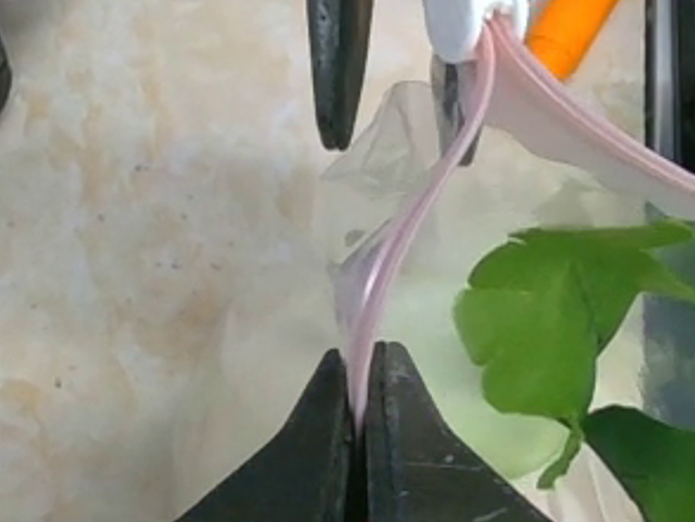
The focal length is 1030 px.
Would you say the surface at x=644, y=259 or the surface at x=316, y=312 is farther from the camera? the surface at x=316, y=312
Would you say the surface at x=323, y=117 or the surface at x=340, y=238 is farther from the camera? the surface at x=340, y=238
Would you say the surface at x=366, y=433 or the surface at x=212, y=198 is farther from the camera? the surface at x=212, y=198
what is distance of the surface at x=221, y=58 to the camera
A rough figure will do. 20 inches
Estimate the real-world distance between the surface at x=212, y=198 and the surface at x=323, y=117. A rough figure will do. 13 inches
Tell me how far it is between the surface at x=644, y=259 and the surface at x=340, y=238. A rough figure will do. 13 inches
